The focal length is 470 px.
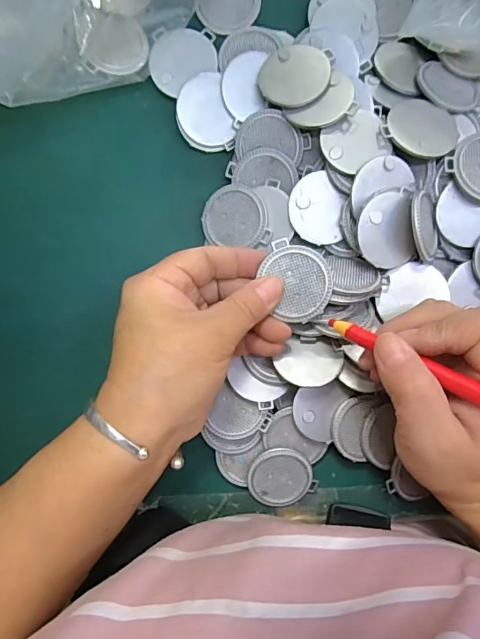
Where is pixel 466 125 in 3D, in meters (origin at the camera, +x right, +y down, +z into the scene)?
(0.132, -0.112, 0.279)

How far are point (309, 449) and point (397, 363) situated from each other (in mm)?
102

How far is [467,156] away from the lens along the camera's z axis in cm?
26.7

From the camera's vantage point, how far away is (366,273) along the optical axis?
27.3cm

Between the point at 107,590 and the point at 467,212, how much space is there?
0.267m

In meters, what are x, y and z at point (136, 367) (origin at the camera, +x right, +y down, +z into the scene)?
(-0.048, 0.023, 0.218)

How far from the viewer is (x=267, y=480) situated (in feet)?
0.945

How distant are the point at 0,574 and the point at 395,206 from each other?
0.871 ft

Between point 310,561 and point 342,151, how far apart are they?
21.3cm

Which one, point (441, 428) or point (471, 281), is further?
point (471, 281)

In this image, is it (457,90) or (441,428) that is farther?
(457,90)

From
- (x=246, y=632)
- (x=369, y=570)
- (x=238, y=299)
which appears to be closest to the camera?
(x=246, y=632)

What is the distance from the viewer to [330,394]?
0.280m

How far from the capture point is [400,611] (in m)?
0.184

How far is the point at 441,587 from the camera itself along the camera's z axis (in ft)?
0.623

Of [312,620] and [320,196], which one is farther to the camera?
[320,196]

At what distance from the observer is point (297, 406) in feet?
0.904

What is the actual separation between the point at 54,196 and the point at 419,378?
9.73 inches

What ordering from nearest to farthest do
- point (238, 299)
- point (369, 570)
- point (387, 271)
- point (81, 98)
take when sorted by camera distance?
point (369, 570) < point (238, 299) < point (387, 271) < point (81, 98)

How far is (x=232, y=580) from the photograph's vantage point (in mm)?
197

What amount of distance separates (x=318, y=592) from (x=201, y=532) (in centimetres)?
6.2

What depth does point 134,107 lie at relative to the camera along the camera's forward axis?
1.009 ft

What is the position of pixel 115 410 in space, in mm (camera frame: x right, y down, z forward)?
(-57, 42, 217)
